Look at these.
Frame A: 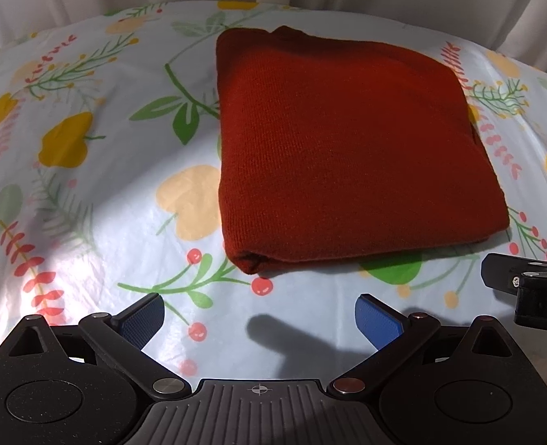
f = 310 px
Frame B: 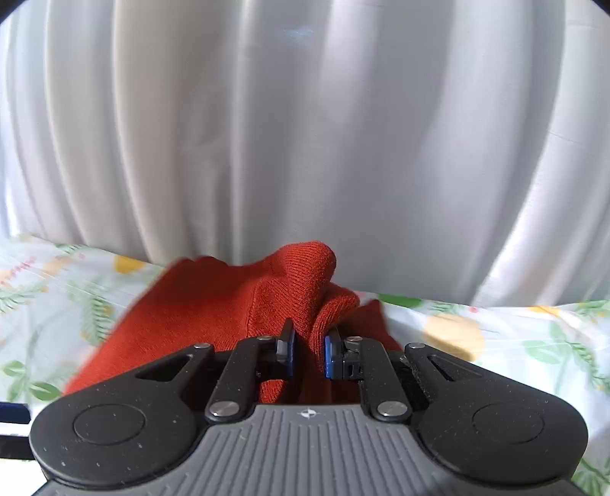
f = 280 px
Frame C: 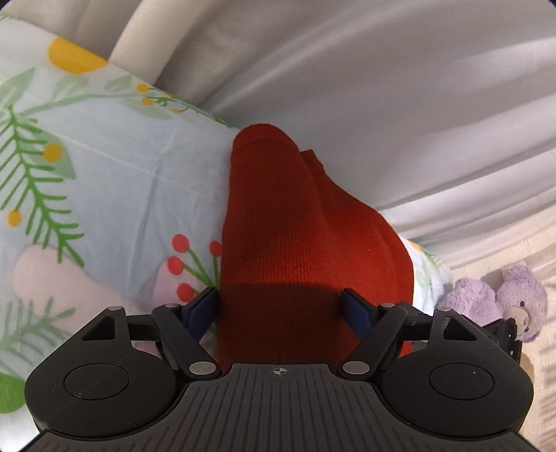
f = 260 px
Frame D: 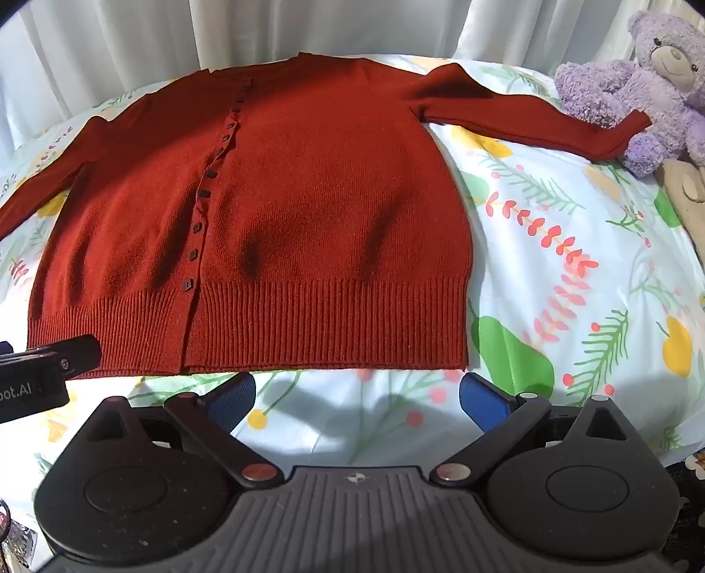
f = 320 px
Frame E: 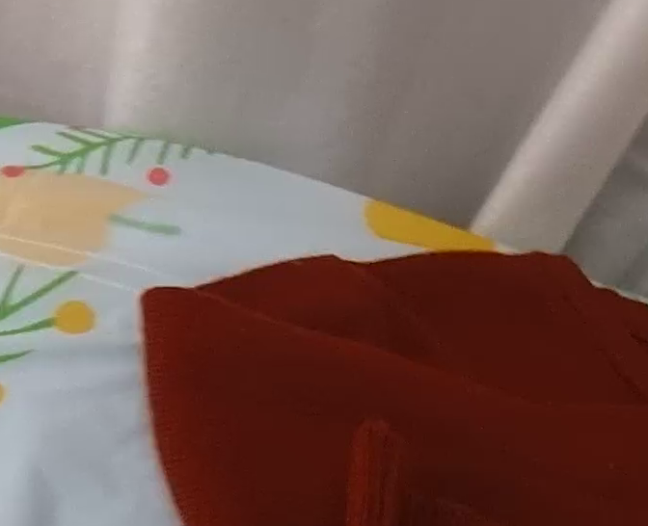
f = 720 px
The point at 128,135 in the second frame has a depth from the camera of 26.9 centimeters.
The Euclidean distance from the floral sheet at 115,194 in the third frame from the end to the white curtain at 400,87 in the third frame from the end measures 28.7 centimeters.
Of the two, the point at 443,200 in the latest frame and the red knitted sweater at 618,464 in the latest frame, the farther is the point at 443,200 in the latest frame.
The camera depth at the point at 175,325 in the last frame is 20.5 centimeters.
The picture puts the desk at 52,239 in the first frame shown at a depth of 21.0 centimeters.
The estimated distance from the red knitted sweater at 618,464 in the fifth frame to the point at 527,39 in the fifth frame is 19.5 centimeters.
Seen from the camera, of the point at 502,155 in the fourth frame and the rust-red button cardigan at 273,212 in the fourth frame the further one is the point at 502,155 in the fourth frame.
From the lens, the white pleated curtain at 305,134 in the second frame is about 28.6 centimeters away.
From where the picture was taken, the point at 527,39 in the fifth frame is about 30.6 centimeters away.
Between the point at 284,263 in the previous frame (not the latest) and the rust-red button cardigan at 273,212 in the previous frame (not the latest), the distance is 4.8 centimeters.
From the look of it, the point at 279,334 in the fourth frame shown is 22.7 centimeters from the camera.
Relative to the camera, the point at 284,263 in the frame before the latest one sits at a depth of 25.4 centimeters.
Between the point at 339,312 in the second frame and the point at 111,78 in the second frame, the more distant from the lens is the point at 111,78 in the second frame.
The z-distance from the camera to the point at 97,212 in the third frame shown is 12.1 centimeters.
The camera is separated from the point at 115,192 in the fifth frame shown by 28.2 centimeters.
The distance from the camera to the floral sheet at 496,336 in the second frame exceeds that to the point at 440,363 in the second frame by 16.3 centimeters.
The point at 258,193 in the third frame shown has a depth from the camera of 15.0 centimeters.
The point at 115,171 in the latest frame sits 29.4 centimeters from the camera.
